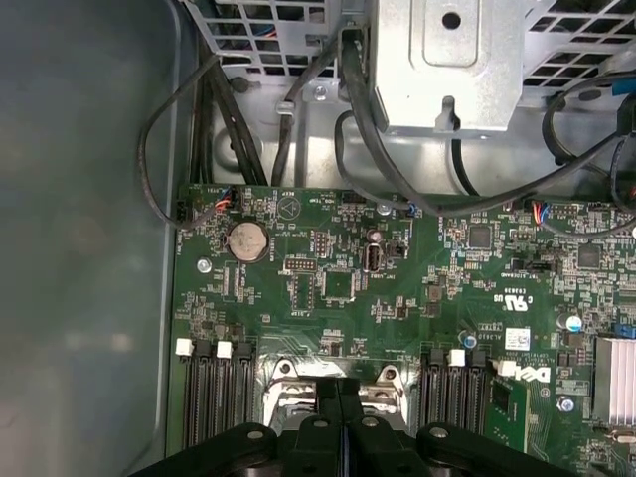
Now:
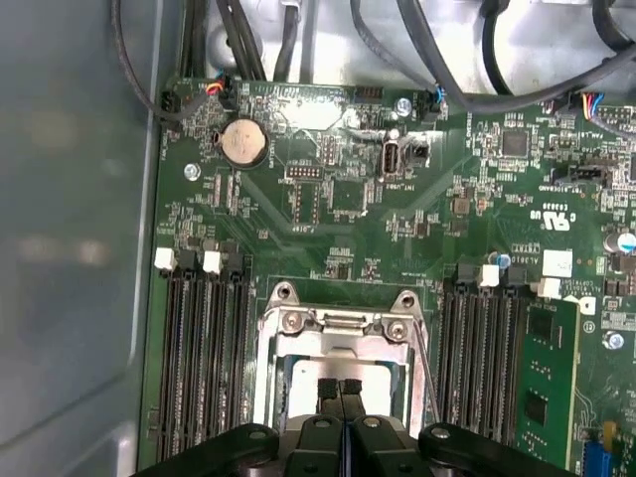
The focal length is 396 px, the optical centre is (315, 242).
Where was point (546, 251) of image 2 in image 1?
[507, 329]
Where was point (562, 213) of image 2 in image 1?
[521, 296]
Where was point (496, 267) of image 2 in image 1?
[462, 352]
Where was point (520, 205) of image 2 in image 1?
[485, 289]
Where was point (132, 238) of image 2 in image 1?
[155, 328]
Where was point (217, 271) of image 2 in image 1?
[228, 357]
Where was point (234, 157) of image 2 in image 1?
[240, 255]
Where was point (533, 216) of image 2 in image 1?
[496, 299]
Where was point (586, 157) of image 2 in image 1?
[541, 248]
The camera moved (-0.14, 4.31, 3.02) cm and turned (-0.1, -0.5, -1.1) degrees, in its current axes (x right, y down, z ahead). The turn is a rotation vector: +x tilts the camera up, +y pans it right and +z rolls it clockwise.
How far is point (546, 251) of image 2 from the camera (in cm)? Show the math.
In image 1: (507, 329)
Lens distortion: small
With the camera's turn undone = (507, 329) rotated by (0.1, 0.5, 1.1) degrees = (510, 332)
Shift in y = 332 - 251 = 81 px
Pixels from centre = 332 - 242 = 90 px
Depth = (focal length · move down - pixels from centre · move ahead) / shift = (396 · 4.31 - 90 · 3.02) / 81 = (1706.76 - 271.8) / 81 = 1434.96 / 81 = 17.7 cm
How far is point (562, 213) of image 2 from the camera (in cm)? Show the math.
In image 1: (521, 296)
Lens distortion: small
With the camera's turn undone = (521, 296) rotated by (0.1, 0.5, 1.1) degrees = (524, 300)
Shift in y = 300 - 213 = 87 px
Pixels from centre = 300 - 242 = 58 px
Depth = (focal length · move down - pixels from centre · move ahead) / shift = (396 · 4.31 - 58 · 3.02) / 87 = (1706.76 - 175.16) / 87 = 1531.6 / 87 = 17.6 cm
